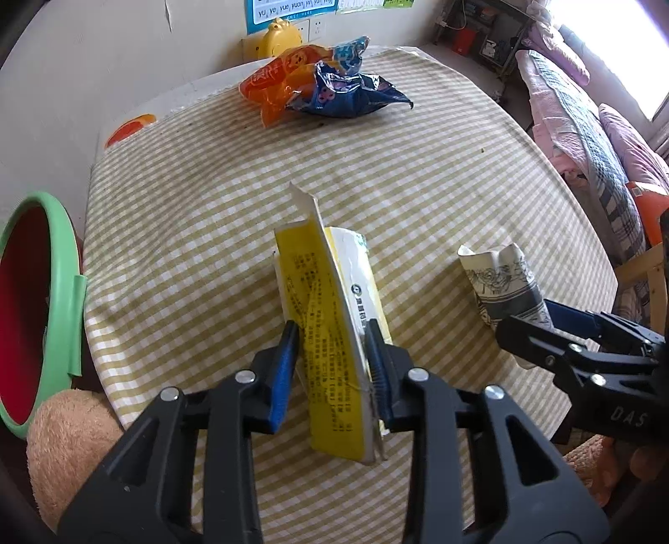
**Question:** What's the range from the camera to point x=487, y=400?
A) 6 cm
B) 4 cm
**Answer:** A

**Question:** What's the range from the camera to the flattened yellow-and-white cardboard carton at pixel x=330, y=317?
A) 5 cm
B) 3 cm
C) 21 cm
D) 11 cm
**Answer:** D

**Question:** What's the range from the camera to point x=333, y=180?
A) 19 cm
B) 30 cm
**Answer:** A

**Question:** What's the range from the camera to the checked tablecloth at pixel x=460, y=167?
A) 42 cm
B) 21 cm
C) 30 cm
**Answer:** B

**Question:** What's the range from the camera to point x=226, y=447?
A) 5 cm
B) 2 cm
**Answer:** A

